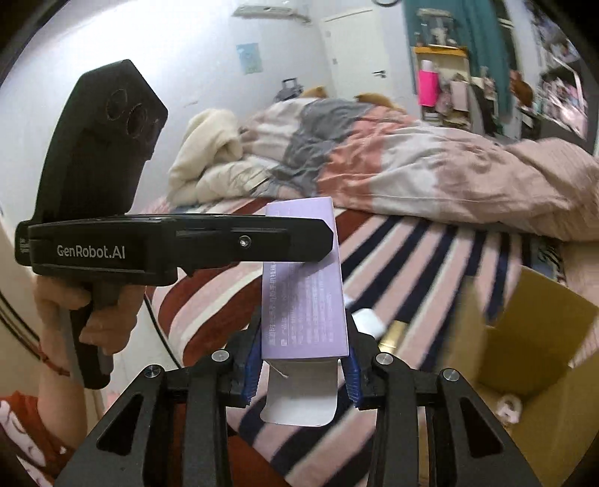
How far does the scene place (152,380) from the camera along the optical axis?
0.059 meters

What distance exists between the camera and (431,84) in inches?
61.24

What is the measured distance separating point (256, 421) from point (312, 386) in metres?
0.205

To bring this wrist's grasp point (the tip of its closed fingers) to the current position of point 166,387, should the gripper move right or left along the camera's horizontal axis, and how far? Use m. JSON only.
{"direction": "left", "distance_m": 0.047}

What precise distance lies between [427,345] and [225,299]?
13.54 inches

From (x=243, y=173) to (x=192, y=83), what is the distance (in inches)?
74.66

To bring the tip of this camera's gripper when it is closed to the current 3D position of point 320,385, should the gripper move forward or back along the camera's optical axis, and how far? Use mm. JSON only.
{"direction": "back", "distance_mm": 25}

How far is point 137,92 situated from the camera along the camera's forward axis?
7.3cm

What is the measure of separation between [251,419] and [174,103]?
2405 millimetres

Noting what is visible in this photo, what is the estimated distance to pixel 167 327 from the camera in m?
0.402

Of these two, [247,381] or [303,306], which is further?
[303,306]

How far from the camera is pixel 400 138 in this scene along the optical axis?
0.493m

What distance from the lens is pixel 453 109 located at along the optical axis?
5.361 ft

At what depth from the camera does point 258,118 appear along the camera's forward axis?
727 mm

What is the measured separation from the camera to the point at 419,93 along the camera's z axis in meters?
1.737

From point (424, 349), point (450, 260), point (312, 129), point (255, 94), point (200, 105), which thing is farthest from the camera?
point (255, 94)

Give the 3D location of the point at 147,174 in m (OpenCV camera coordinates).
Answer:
(-1.410, -0.758, 1.720)

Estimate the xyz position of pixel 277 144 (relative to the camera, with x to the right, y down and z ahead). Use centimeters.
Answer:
(-6.8, -36.4, 69.0)

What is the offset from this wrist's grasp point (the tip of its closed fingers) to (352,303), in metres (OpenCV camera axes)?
(0.083, 0.038, 0.222)

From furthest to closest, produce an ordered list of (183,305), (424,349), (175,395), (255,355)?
(183,305), (424,349), (255,355), (175,395)

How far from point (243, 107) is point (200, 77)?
60.7 cm

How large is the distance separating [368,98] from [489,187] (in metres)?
0.524

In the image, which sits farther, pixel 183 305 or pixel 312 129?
pixel 312 129

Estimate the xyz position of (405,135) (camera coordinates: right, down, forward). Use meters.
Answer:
(0.273, -0.307, 0.488)

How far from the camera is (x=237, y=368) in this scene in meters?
0.073

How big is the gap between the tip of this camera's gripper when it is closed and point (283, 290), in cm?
3.6

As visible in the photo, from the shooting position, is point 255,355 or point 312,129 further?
point 312,129
